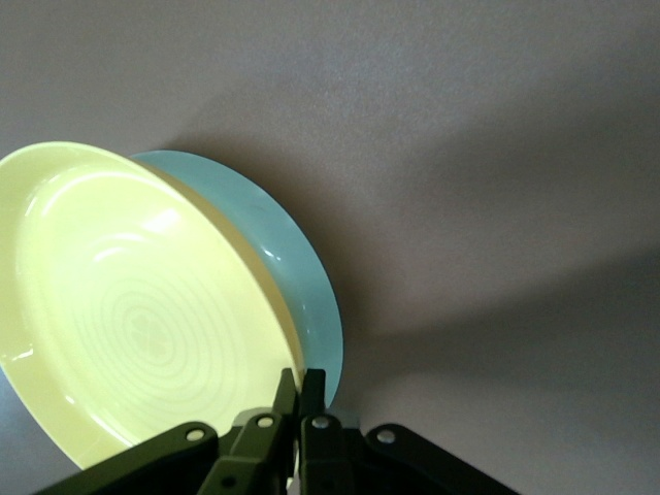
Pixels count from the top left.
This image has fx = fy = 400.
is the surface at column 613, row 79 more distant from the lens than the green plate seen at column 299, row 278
No
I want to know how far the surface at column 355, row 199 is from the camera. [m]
Approximately 0.168 meters
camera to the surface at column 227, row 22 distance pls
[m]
Approximately 0.166 meters
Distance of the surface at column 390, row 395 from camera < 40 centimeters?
Yes
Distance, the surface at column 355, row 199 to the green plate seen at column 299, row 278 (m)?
Approximately 0.042 meters
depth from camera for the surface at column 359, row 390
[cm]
Approximately 19.6 centimeters
